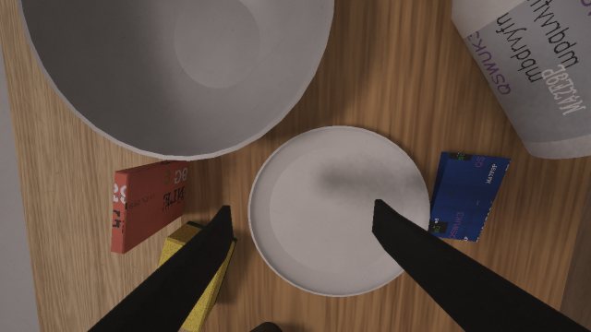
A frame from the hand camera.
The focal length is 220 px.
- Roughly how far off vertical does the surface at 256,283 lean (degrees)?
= 90
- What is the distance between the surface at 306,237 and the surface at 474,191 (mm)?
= 160
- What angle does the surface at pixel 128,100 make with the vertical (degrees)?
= 32
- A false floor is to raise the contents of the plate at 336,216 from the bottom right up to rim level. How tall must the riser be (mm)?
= 10
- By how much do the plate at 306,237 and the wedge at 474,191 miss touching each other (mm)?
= 10
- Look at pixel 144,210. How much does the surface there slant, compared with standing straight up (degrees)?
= 0
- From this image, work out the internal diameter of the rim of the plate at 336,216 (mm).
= 164
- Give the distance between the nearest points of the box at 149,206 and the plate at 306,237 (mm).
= 69
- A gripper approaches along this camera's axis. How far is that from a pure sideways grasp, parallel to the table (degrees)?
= 80
